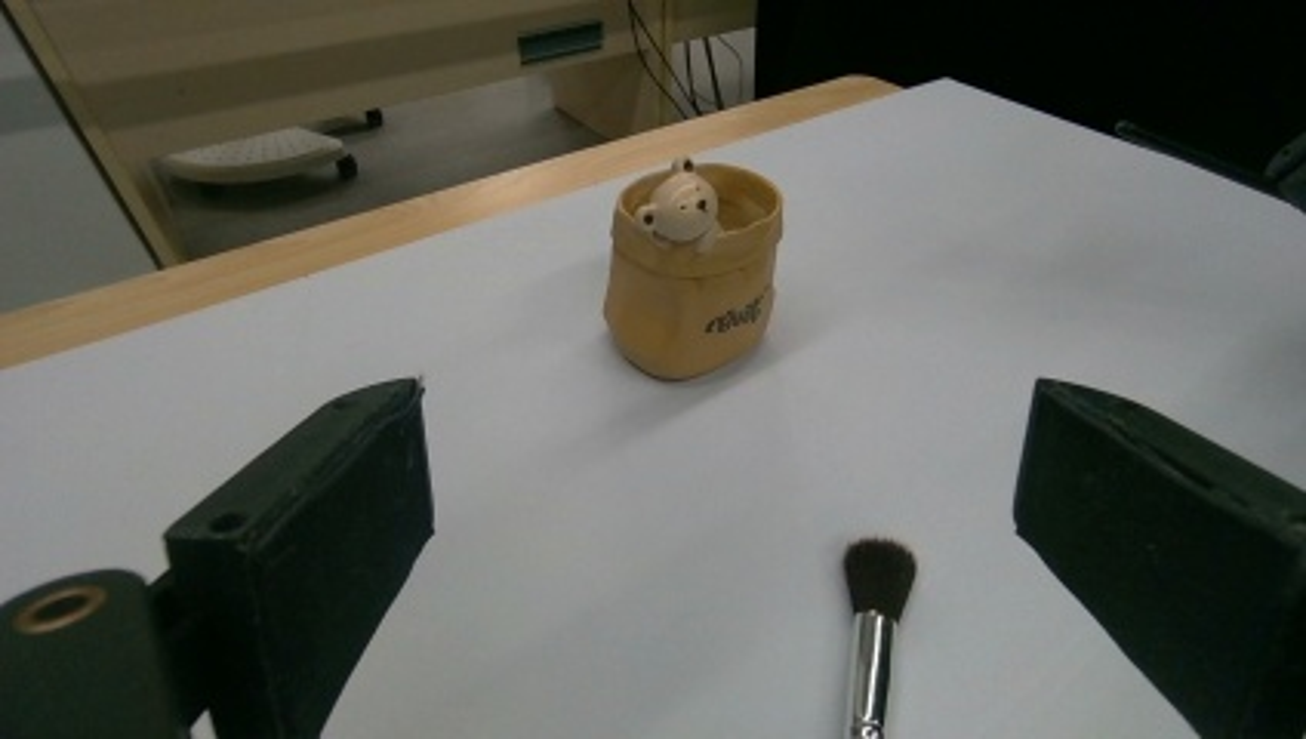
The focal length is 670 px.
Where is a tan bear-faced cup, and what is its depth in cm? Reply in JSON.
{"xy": [694, 214], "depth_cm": 25.9}
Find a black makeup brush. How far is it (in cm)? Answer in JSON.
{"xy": [876, 561], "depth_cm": 23.7}
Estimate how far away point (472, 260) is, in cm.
40.6
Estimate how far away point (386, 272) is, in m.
0.396
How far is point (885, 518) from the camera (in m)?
0.267
